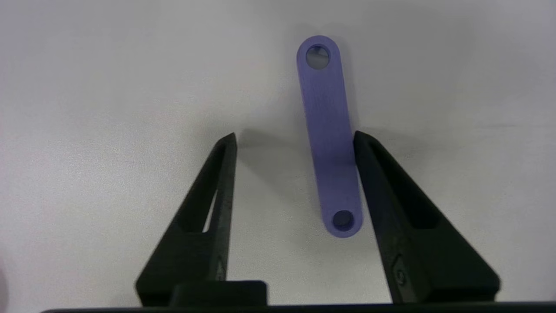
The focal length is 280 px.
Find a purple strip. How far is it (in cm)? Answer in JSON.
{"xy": [321, 81], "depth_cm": 11.4}
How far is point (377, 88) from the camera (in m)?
0.12
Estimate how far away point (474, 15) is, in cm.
11.7
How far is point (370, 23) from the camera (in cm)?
11.9
